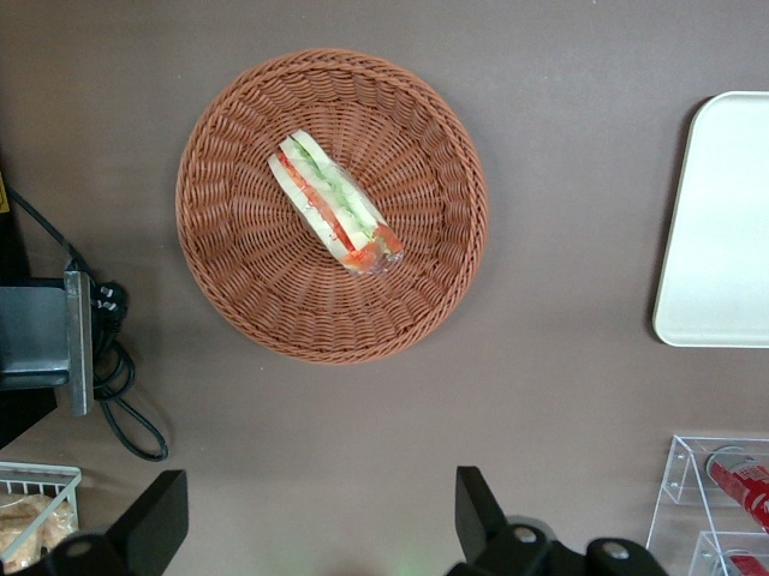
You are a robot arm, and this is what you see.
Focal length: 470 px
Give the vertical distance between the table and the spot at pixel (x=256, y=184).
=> 1.7 centimetres
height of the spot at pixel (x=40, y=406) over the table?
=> 3.2 centimetres
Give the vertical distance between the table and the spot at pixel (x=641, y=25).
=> 0.0 centimetres
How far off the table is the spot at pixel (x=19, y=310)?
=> 6.8 centimetres
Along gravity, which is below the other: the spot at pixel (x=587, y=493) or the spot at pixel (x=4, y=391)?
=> The spot at pixel (x=587, y=493)
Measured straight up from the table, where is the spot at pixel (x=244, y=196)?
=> 1.6 centimetres
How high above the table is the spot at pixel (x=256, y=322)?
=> 4.8 centimetres
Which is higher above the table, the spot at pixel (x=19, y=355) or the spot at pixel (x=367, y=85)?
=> The spot at pixel (x=19, y=355)
